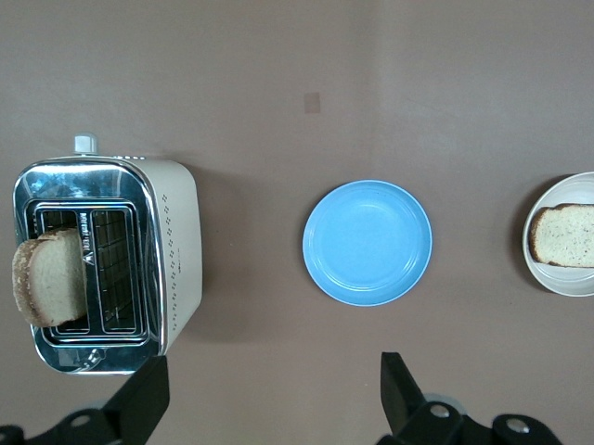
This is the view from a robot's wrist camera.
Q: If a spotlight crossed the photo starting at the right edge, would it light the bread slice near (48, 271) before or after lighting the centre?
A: after
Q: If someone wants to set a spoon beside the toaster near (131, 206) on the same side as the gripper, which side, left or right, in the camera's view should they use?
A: right
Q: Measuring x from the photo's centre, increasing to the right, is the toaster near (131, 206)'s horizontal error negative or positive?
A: negative
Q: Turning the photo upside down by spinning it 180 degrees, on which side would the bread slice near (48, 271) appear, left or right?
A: right
